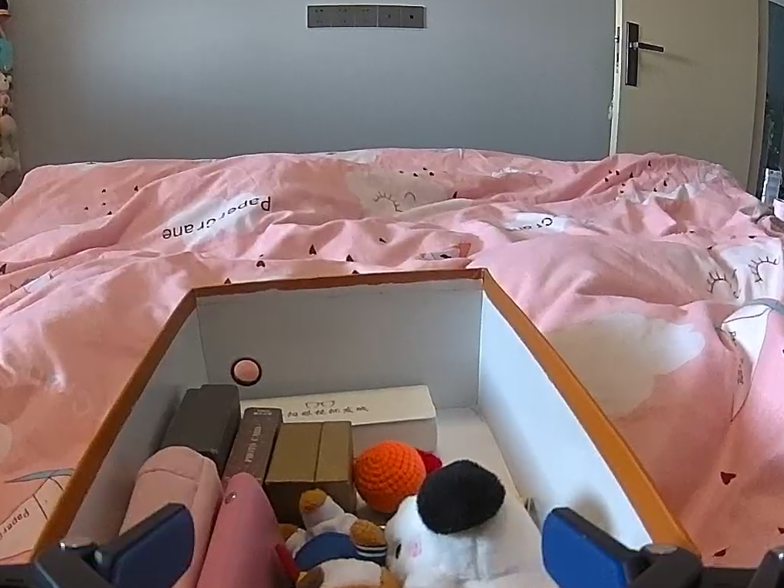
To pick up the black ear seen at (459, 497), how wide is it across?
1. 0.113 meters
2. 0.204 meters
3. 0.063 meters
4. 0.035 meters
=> 4. 0.035 meters
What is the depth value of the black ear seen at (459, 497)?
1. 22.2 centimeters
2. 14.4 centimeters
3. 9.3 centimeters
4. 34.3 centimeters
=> 1. 22.2 centimeters
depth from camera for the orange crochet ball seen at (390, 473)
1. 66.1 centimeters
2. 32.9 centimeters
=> 2. 32.9 centimeters
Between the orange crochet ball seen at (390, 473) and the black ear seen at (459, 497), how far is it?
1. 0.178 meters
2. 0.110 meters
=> 2. 0.110 meters
